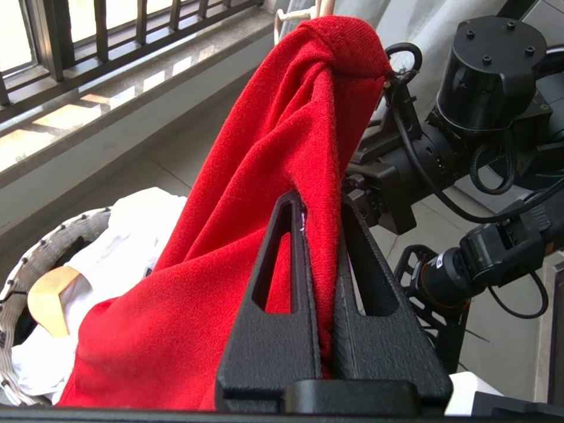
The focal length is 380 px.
Prompt: Estimate how far the point at (433, 292) lies from the point at (58, 26) in the physical scene. No need to be exact.
Response: 3 ft

Prompt: The point at (532, 329) and the point at (487, 358): distance? No need to be exact.
Response: 1 ft

Prompt: Tell me the distance from the viewpoint to the point at (138, 57). No need to be exact.
Response: 3 ft

Prompt: What's the camera-distance offset of the point at (487, 358) beyond the point at (433, 292)? No need to be exact.
Response: 2 ft

Prompt: How far is the point at (58, 26) from where the picture was taken? No need to be exact.
Response: 3 ft

Prompt: Which is nearer to us in this shot, the point at (532, 329) or the point at (167, 180)?
Response: The point at (167, 180)

Prompt: What's the camera depth reading for the point at (190, 135)? No need to be exact.
Response: 4 ft

